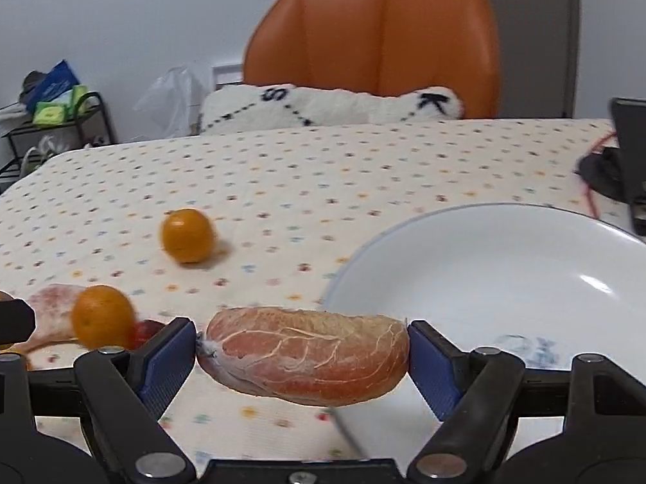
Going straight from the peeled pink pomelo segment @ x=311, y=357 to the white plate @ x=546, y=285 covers 7.6 inches.
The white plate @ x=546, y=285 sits 10.0 inches from the camera.
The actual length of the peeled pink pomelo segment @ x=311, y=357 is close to 2.3 inches.
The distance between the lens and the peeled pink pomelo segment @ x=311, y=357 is 4.8 inches.
